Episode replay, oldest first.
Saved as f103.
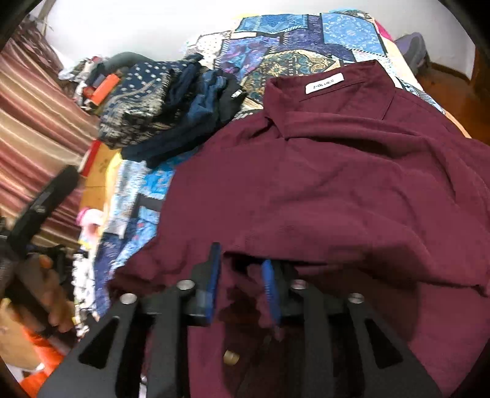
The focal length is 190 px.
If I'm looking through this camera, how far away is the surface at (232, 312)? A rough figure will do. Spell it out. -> One hundred twenty-five millimetres
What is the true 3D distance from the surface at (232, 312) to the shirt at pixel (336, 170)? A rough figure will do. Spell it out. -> One hundred thirty-eight millimetres
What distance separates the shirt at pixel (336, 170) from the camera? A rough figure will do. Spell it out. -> One hundred thirty-six millimetres
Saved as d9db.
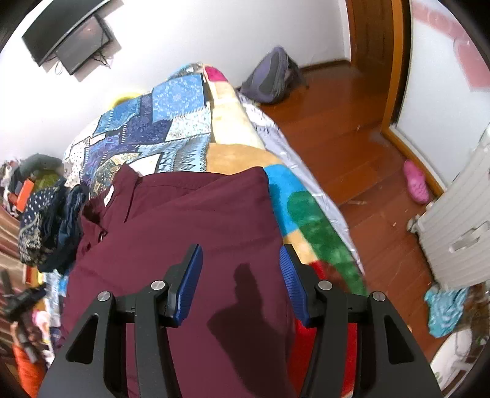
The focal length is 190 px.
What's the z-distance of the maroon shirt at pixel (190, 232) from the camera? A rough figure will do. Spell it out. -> Two hundred millimetres
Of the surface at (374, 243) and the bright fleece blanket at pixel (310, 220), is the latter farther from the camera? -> No
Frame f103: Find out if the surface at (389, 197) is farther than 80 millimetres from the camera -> Yes
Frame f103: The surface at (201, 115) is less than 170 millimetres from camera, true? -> No
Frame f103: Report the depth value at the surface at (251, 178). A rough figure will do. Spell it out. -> Two hundred six millimetres
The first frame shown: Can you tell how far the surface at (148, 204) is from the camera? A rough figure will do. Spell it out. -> Three hundred ninety-one millimetres
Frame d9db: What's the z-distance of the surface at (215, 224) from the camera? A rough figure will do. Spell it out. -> One hundred ninety-six millimetres
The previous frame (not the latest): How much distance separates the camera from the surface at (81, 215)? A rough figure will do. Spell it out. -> Five hundred twenty-one millimetres
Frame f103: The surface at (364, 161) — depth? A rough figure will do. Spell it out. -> One hundred twenty-one millimetres
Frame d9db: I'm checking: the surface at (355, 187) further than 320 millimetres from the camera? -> Yes
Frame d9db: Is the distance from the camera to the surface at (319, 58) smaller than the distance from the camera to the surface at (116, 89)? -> No
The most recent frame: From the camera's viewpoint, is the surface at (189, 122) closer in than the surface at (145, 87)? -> Yes
